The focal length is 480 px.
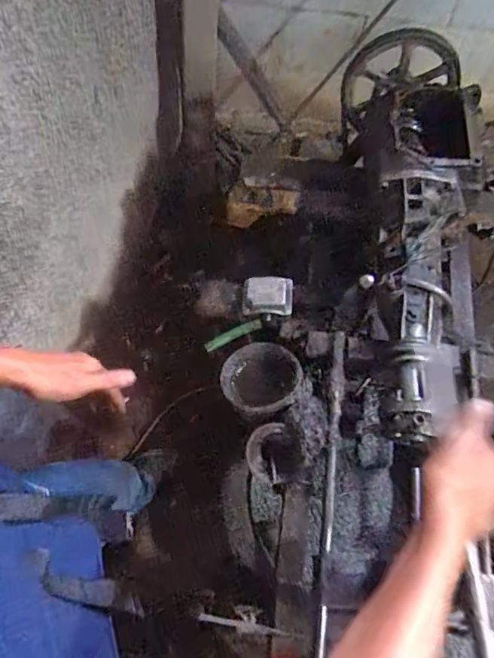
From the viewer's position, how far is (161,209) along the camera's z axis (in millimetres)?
1649

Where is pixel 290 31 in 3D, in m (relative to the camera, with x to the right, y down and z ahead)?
(0.142, -0.978, 1.582)

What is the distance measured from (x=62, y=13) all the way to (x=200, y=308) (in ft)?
2.62

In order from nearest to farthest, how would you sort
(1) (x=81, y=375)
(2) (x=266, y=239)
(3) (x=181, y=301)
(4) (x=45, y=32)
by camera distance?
(1) (x=81, y=375) → (4) (x=45, y=32) → (3) (x=181, y=301) → (2) (x=266, y=239)

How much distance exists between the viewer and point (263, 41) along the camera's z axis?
160.8cm

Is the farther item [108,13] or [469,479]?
[108,13]

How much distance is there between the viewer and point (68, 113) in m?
1.06

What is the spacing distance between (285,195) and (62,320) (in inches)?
33.01

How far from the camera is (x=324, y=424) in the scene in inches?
27.52

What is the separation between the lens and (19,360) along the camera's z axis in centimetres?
49.1

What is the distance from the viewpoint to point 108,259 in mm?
1438

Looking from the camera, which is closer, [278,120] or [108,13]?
[108,13]

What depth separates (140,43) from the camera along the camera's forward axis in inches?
53.03

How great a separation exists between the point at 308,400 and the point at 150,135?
3.835 feet

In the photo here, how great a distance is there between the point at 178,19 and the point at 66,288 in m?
1.00

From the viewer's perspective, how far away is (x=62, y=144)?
1070 millimetres

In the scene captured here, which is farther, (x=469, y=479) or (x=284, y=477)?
(x=284, y=477)

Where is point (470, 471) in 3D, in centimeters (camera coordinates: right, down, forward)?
(18.3, 11.7, 39.6)

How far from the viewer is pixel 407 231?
2.462ft

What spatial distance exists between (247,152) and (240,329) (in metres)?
1.24

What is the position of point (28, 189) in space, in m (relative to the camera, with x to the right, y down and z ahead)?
(-0.448, -0.286, 0.987)

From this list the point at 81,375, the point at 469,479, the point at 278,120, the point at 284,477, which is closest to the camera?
the point at 469,479

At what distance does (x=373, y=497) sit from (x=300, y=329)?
569 millimetres
